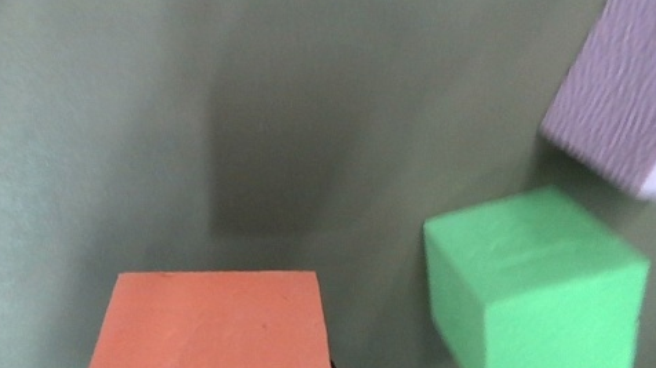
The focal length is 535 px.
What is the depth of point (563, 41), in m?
0.205
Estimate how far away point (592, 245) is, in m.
0.197
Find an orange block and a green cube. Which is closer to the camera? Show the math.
Orange block: pixel (201, 356), depth ≈ 12.5 cm
Green cube: pixel (531, 296), depth ≈ 18.6 cm
Comparison: 12.5 < 18.6
Answer: orange block
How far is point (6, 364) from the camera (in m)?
0.254
